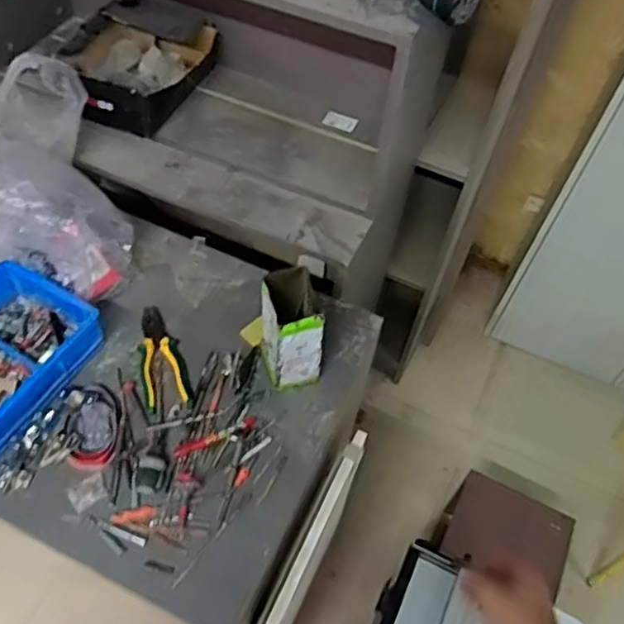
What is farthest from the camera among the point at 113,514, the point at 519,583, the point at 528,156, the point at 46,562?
the point at 528,156

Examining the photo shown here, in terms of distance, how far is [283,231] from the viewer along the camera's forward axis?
1090 millimetres

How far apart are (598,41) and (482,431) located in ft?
3.26

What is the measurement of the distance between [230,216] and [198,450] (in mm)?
416

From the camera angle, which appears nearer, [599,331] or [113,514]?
[113,514]

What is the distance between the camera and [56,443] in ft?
2.95

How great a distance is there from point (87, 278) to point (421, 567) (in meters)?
0.86

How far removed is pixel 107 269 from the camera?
1079 mm

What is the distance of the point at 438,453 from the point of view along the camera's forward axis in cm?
175.7

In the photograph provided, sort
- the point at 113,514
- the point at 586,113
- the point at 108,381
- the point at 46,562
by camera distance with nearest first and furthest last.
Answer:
the point at 113,514, the point at 108,381, the point at 46,562, the point at 586,113

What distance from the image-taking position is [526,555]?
137.7 centimetres

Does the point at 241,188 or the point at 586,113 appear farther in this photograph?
the point at 586,113

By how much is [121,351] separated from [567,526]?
3.445 ft

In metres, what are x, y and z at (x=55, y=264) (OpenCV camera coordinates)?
(-0.415, -0.075, 1.023)

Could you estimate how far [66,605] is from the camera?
1.44 m

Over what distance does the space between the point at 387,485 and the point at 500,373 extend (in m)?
0.51

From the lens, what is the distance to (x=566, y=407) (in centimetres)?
193.3

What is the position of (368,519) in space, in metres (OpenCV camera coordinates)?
(0.149, 0.557, 1.707)

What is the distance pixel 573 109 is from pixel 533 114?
12.0 centimetres

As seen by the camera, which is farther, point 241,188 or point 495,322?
point 495,322

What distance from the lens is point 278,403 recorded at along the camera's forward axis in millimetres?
996

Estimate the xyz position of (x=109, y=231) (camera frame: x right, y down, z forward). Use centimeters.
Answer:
(-33.6, -13.3, 105.3)

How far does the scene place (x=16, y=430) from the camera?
91.0 centimetres
